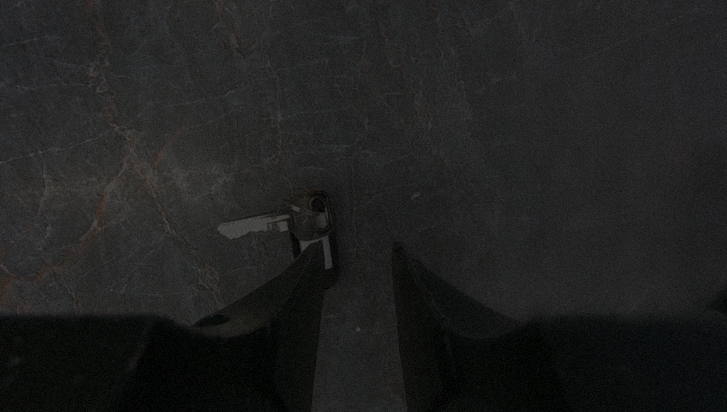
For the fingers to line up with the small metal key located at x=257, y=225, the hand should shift 4.7 cm left.
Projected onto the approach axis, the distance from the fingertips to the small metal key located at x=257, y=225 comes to 2.2 cm.
